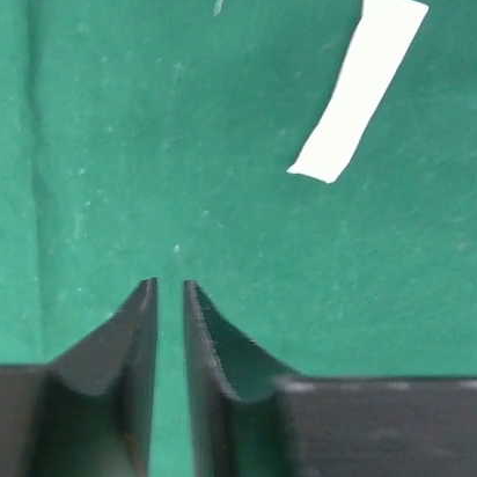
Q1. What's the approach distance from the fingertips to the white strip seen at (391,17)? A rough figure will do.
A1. 0.08 m

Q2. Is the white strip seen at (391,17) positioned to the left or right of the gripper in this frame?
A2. right

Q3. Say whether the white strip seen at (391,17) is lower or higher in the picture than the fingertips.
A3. higher

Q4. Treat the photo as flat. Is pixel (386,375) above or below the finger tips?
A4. below

